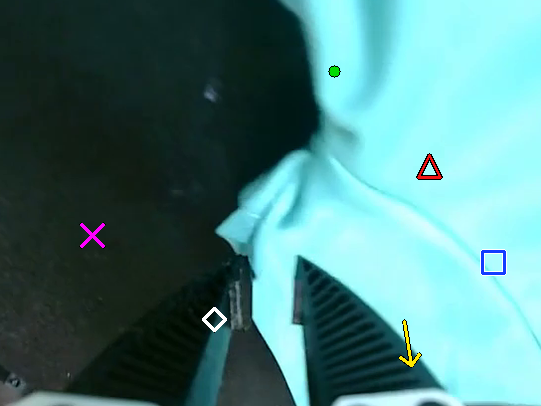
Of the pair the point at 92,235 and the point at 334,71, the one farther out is the point at 92,235.
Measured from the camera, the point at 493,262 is 147mm away.
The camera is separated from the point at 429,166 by 133mm.
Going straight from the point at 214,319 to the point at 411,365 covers 43mm.
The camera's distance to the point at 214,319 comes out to 104mm.
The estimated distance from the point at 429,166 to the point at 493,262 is 42mm.
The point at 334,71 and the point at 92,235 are 101mm apart.
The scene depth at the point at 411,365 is 89mm.
